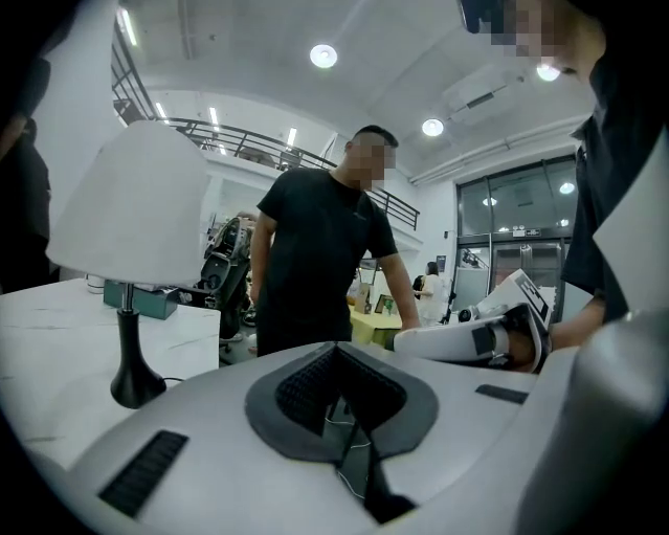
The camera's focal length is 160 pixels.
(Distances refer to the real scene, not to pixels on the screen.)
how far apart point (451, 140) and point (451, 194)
Best guess: 149 cm.
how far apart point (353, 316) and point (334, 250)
Best guess: 79 cm.
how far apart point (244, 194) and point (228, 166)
Best guess: 67 cm.
